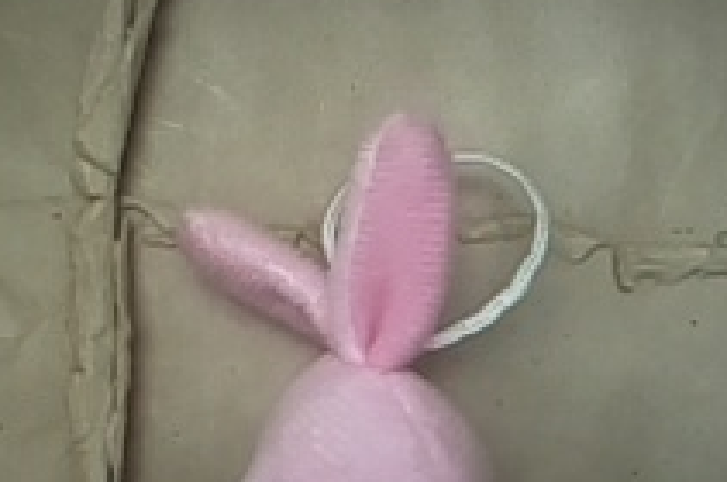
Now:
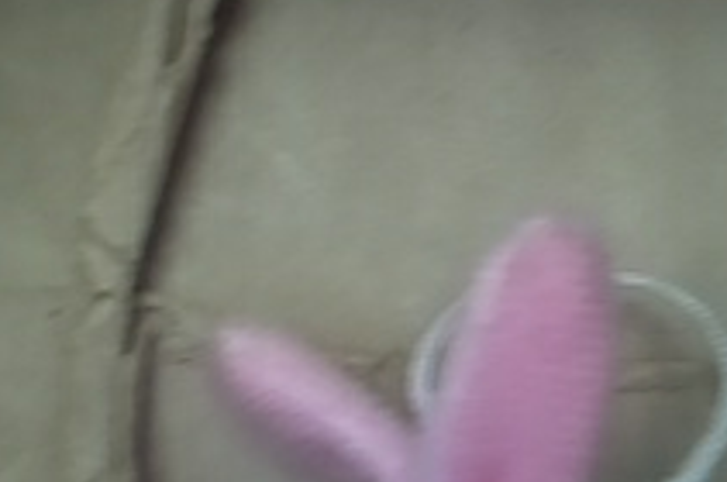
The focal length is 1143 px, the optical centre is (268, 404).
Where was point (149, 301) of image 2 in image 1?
[127, 201]
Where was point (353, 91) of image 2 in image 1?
[264, 37]
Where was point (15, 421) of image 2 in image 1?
[34, 299]
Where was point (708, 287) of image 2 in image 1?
[530, 162]
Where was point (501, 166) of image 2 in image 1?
[376, 85]
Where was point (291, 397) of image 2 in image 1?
[239, 256]
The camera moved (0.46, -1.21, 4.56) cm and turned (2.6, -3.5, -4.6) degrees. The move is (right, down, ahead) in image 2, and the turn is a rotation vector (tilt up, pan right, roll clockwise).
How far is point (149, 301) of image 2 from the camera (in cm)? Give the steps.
Match in image 1: (127, 201)
Lens distortion: small
With the camera's turn undone = (127, 201) rotated by (-2.6, 3.5, 4.6) degrees = (213, 247)
Shift in x = 213 - 149 = 64 px
Pixels from centre = 213 - 268 = -55 px
Depth = (focal length · move right - pixels from centre · move ahead) / shift = (1143 · 0.46 - (-55) · 4.56) / 64 = (525.78 - (-250.8)) / 64 = 776.58 / 64 = 12.1 cm
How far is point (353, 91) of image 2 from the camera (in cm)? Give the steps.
Match in image 1: (264, 37)
Lens distortion: small
With the camera's turn undone = (264, 37) rotated by (-2.6, 3.5, 4.6) degrees = (361, 96)
Shift in x = 361 - 353 = 8 px, too small to triangulate
Depth ≈ 12.1 cm
